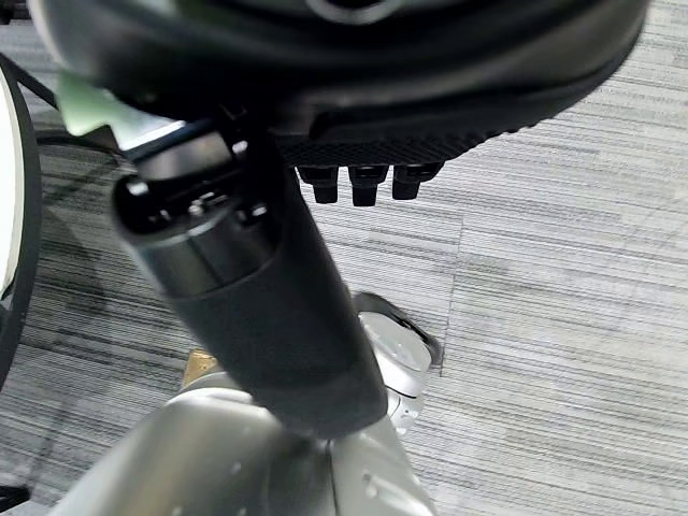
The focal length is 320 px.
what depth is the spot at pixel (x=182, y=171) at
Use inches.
2 in
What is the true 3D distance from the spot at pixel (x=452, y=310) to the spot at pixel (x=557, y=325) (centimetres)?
19 cm
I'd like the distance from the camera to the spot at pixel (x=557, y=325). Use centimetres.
61 cm
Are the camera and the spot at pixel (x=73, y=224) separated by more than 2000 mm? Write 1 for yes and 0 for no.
0
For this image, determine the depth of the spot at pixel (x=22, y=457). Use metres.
0.66 m
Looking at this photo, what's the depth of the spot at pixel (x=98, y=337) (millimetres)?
699 mm
